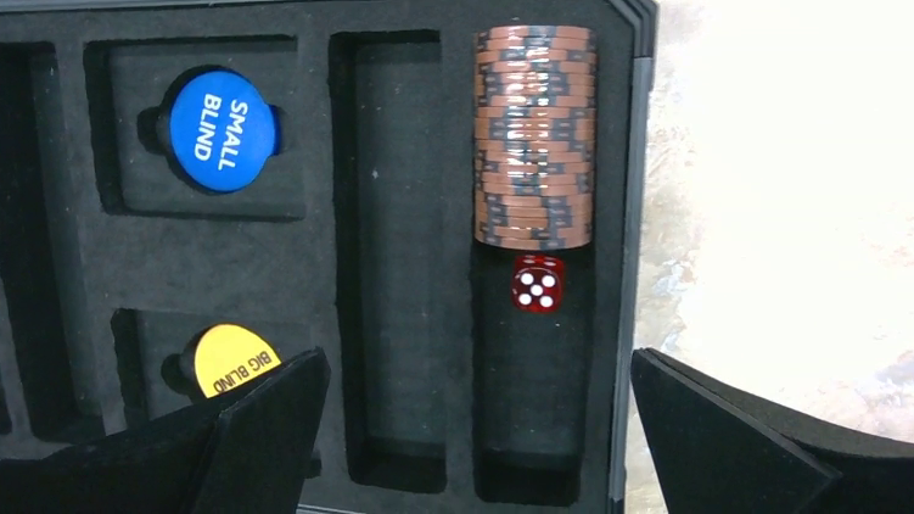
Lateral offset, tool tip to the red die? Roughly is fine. The side offset from the fingertips to the red die works out to 21 millimeters to the right.
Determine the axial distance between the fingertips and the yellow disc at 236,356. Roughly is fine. The remaining forward travel before the fingers are even with the yellow disc at 236,356 is 52 millimeters.
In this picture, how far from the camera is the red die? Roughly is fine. The range from the camera to the red die is 189 millimeters.
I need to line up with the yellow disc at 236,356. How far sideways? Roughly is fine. The left/right gap between the gripper fingers and the yellow disc at 236,356 measures 108 millimeters to the left.
